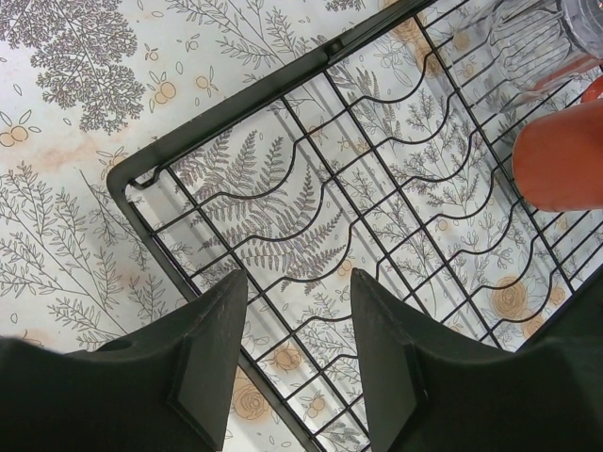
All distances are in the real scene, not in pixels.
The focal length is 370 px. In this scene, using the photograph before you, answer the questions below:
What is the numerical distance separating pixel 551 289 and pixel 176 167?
34.9cm

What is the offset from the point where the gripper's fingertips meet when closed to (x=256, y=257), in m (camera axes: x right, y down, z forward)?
(-0.032, 0.001, 0.123)

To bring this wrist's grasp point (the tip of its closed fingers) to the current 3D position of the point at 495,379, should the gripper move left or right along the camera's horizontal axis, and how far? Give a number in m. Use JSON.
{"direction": "right", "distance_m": 0.024}

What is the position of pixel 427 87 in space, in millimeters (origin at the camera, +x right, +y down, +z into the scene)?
(106, -121, 311)

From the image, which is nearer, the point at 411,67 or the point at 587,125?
the point at 587,125

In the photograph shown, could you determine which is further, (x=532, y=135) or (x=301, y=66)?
(x=532, y=135)

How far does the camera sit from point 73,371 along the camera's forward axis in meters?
0.042

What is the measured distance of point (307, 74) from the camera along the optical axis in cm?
24.7

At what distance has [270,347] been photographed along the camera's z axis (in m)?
0.274

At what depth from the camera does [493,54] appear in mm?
267

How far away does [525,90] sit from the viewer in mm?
265

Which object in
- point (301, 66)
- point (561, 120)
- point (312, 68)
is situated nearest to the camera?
point (301, 66)

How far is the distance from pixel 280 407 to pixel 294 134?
0.677ft

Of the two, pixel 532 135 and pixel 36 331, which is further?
pixel 532 135

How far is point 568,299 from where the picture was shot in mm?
325

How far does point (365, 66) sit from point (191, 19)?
5.31 inches

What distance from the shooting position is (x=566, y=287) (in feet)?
1.146

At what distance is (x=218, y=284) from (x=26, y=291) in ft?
0.605

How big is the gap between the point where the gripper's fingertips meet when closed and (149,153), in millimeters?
104

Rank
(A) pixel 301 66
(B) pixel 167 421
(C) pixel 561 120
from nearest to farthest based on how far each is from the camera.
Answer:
1. (B) pixel 167 421
2. (A) pixel 301 66
3. (C) pixel 561 120

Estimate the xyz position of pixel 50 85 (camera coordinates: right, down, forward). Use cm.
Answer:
(-16.2, -9.4, 23.6)

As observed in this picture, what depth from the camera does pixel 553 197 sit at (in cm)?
28.1

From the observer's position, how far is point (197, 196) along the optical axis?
0.261m

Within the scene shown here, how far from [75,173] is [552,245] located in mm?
388

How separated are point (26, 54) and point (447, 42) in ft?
1.029

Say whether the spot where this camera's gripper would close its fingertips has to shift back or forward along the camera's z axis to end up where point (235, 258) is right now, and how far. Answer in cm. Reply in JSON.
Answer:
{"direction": "forward", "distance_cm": 9.3}

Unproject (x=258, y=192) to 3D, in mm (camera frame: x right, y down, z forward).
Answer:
(-32, -28, 273)
